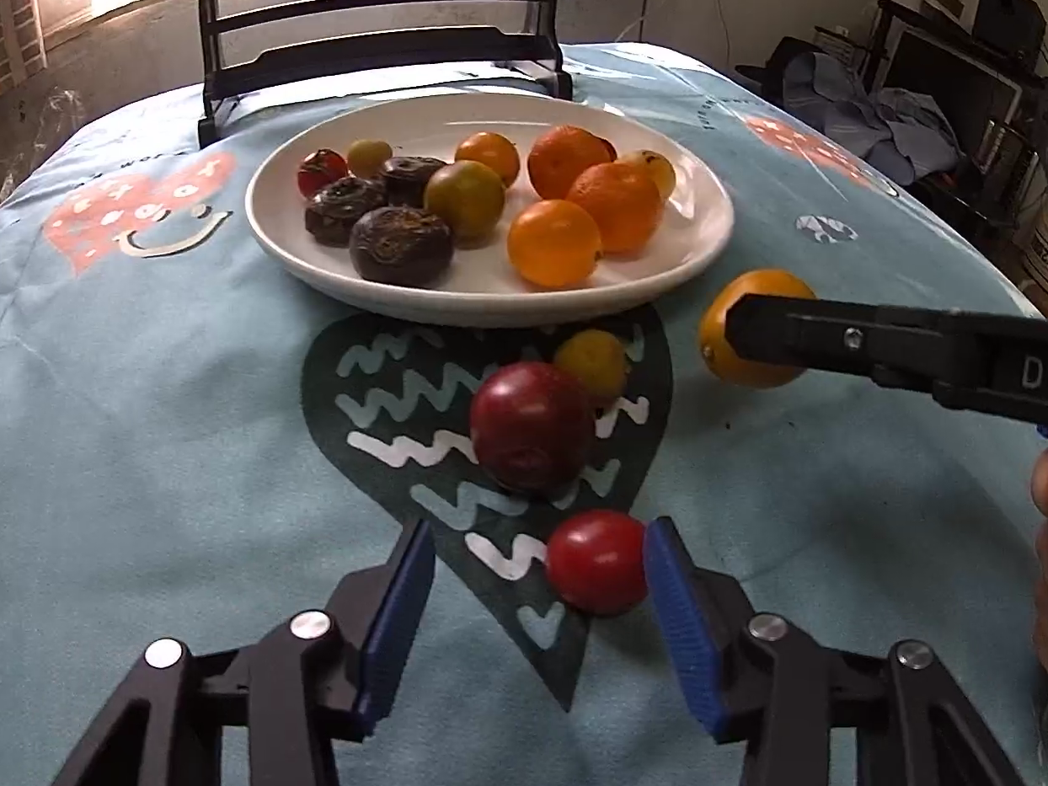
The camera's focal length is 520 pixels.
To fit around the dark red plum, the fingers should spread 3.7 cm.
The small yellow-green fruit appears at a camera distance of 17.7 cm.
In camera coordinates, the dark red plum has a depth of 14.5 cm.
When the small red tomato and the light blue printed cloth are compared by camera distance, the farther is the light blue printed cloth.
